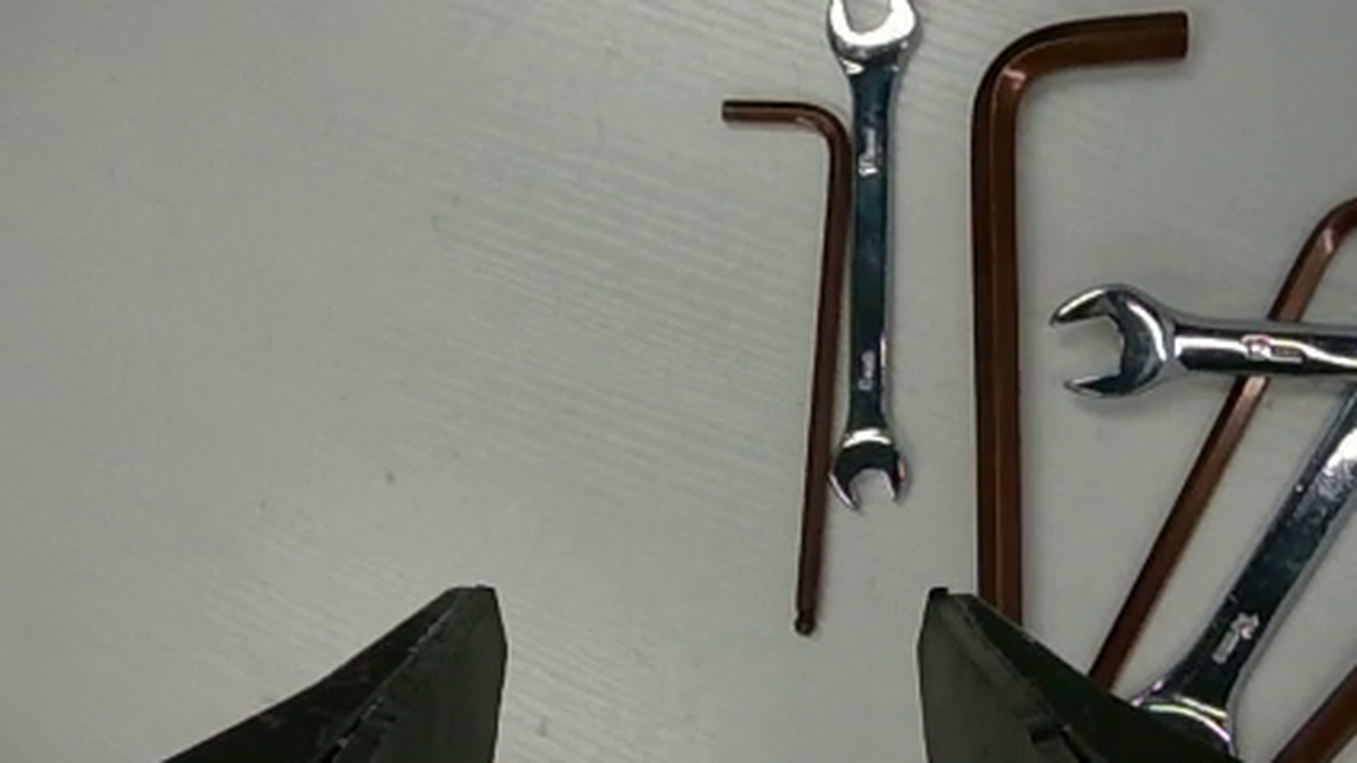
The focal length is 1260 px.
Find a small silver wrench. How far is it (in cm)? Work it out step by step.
Location: (870, 237)
Edge pixels: (874, 23), (874, 474)
Size in pixels = 474 - 23 = 451 px
True size ≈ 10.3 cm
Distance from the camera = focal length × true size / size in pixels = 1260 × 10.3 / 451 = 28.8 cm
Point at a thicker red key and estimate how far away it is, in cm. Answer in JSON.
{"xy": [994, 320], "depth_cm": 28.0}
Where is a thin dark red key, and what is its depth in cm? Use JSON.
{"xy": [828, 352], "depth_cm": 29.6}
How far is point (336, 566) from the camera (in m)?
0.335
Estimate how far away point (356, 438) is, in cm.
33.1
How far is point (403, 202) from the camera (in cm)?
32.3
